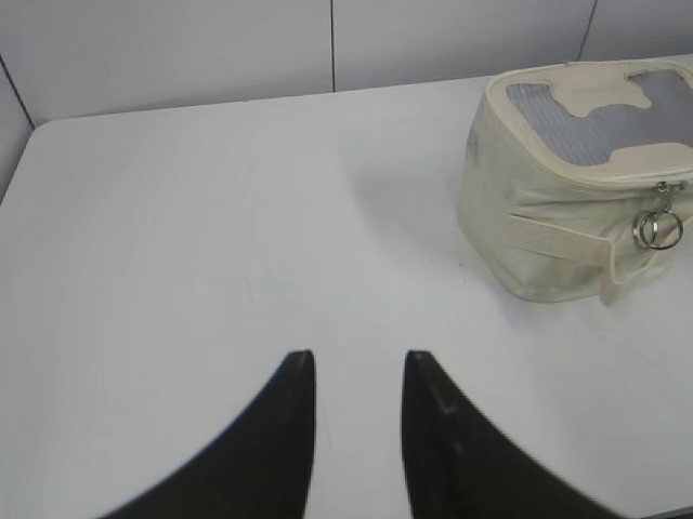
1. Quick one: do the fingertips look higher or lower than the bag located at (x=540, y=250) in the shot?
lower
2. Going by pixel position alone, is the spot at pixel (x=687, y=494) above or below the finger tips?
below
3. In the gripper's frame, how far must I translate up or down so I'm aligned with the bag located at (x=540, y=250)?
8.4cm down
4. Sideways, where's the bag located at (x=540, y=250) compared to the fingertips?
15.1cm right
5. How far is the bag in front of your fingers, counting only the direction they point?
29.9cm
